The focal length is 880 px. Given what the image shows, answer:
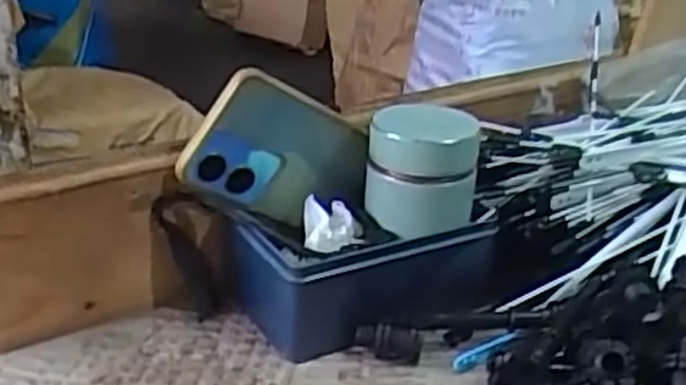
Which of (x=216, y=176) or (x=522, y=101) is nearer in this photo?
(x=216, y=176)

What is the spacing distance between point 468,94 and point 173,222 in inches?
9.36

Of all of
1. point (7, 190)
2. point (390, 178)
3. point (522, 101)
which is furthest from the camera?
point (522, 101)

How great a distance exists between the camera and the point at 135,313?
20.91 inches

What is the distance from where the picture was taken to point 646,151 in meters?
0.536

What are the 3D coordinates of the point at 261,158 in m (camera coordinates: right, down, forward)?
(-0.051, -0.021, 0.546)

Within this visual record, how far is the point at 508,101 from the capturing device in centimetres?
65.8

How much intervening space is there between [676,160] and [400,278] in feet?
0.600

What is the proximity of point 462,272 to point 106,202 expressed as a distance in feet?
0.708

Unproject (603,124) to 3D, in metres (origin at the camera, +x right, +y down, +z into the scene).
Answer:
(0.171, -0.044, 0.584)

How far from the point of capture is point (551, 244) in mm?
537

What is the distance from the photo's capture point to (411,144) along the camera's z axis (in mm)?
503

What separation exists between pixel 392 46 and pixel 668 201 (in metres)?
2.337

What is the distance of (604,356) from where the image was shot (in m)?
0.428

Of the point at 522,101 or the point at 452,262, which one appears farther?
the point at 522,101

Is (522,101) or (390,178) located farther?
(522,101)

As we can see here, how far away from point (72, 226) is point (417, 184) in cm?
19.4

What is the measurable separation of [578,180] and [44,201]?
0.313 metres

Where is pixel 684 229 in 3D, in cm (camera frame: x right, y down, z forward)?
(20.5, 2.3, 53.2)

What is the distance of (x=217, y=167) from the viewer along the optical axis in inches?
20.23

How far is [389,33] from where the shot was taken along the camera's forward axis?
2791mm

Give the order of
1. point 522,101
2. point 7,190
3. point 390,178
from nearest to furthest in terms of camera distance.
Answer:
1. point 7,190
2. point 390,178
3. point 522,101

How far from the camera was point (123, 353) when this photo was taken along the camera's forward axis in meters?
0.493
